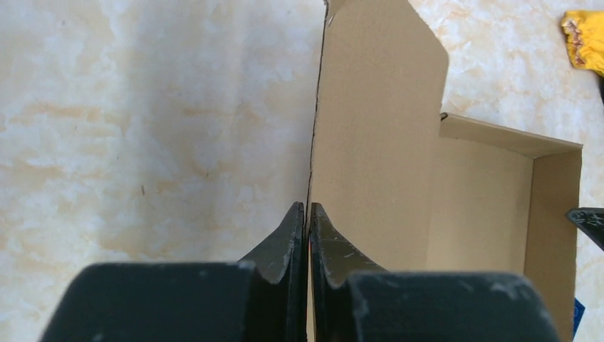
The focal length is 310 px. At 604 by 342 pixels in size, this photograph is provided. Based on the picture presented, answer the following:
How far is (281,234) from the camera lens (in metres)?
0.105

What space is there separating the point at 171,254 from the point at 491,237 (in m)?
0.367

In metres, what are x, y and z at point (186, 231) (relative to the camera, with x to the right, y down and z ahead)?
(-0.109, 0.055, 0.278)

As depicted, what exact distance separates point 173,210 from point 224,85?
126 mm

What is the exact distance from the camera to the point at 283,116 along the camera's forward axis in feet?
1.033

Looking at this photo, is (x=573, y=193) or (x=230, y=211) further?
(x=573, y=193)

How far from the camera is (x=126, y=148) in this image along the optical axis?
265 millimetres

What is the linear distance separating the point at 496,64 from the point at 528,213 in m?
0.206

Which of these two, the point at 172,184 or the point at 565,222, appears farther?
the point at 565,222

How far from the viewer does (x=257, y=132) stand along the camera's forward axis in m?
0.305

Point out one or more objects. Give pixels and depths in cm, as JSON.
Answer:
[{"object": "paper box", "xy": [377, 142], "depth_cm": 21.8}]

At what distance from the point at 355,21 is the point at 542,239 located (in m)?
0.366

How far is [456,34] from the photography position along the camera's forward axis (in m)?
0.401

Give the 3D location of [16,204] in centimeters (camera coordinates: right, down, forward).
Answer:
(-22.6, 2.6, 23.7)

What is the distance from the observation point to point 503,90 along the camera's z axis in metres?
0.426

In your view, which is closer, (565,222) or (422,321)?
(422,321)

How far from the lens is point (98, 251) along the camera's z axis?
0.254 m

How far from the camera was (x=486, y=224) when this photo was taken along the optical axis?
378 mm
